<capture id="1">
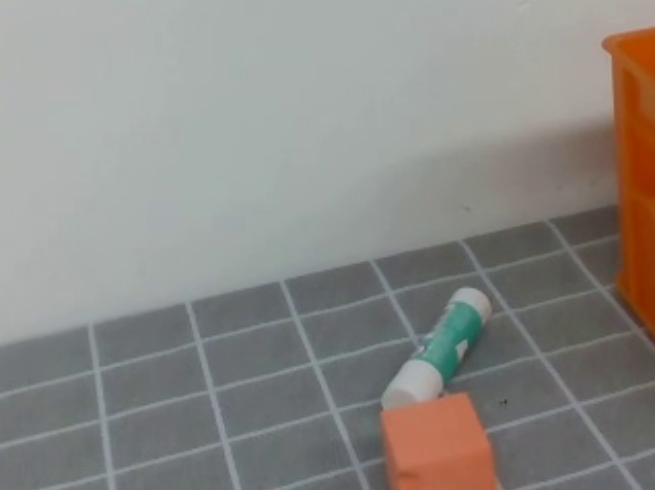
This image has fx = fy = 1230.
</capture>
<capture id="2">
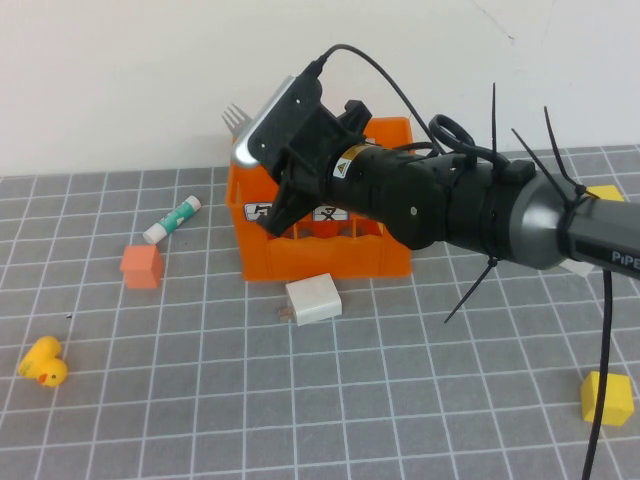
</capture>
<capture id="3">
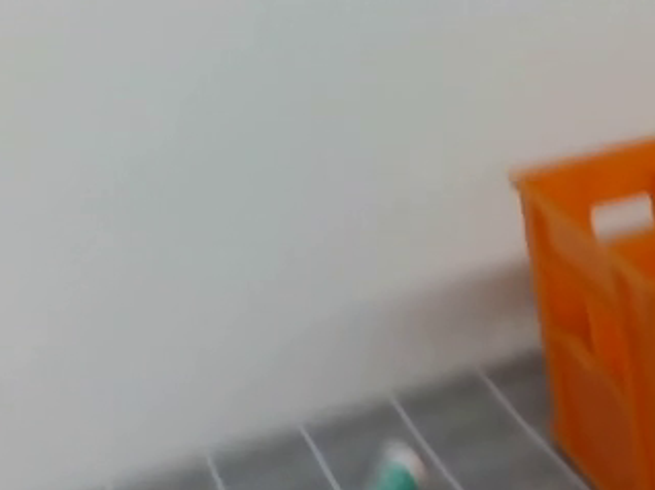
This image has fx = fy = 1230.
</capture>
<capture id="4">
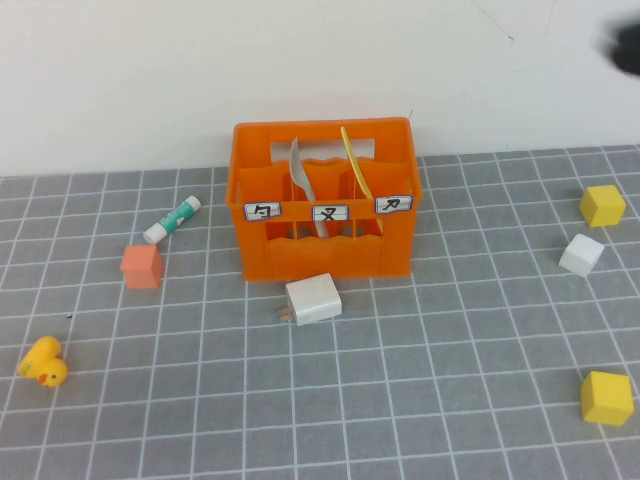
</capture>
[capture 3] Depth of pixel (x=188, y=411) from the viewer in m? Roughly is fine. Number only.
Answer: 0.66
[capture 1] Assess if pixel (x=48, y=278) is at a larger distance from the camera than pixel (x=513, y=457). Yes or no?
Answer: yes
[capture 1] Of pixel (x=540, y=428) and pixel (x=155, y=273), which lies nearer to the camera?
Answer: pixel (x=540, y=428)
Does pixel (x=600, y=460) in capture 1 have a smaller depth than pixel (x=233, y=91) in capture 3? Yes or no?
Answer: yes
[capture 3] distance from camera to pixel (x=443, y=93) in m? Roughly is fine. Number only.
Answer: 0.63
